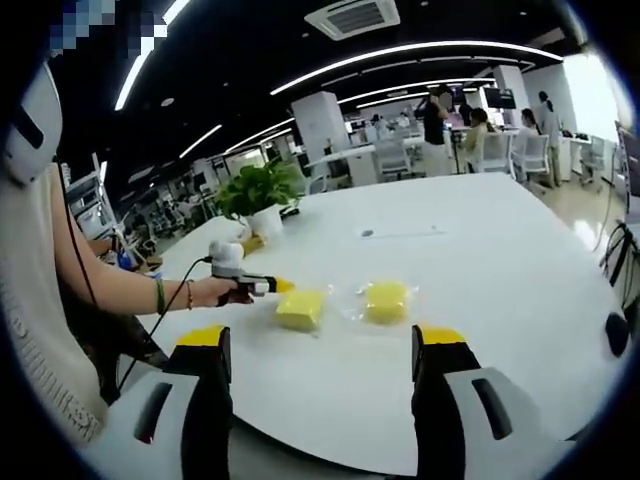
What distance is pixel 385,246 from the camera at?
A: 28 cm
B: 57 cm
B
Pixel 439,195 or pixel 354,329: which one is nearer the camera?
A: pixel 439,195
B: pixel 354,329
B
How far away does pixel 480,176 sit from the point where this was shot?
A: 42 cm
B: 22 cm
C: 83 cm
C
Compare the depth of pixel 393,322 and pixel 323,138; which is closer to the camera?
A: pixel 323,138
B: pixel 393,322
B
